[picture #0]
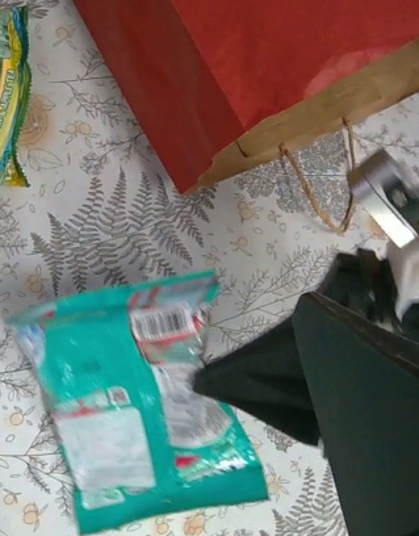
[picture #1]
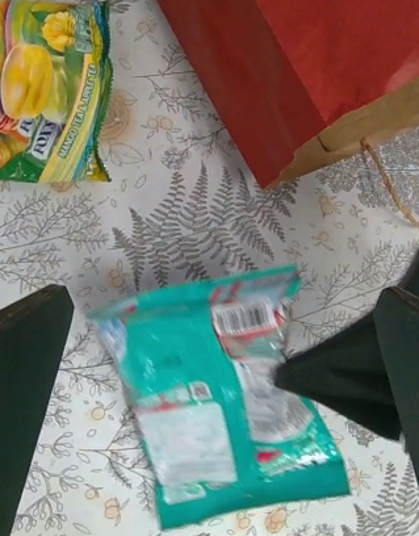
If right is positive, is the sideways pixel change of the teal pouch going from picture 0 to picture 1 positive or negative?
Positive
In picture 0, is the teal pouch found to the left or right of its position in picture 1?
Left
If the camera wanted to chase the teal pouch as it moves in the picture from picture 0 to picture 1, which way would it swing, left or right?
Right
